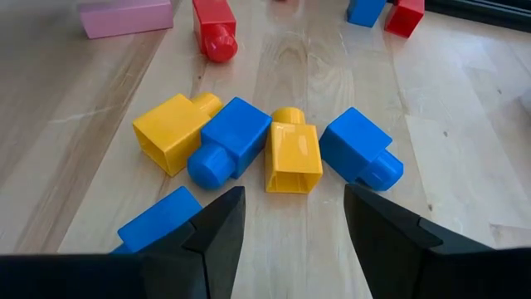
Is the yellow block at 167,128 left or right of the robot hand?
Left.
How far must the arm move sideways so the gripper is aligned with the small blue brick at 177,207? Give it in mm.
56 mm to the left.
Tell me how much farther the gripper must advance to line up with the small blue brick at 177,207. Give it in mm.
22 mm.
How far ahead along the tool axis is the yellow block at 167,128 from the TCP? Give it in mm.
61 mm.
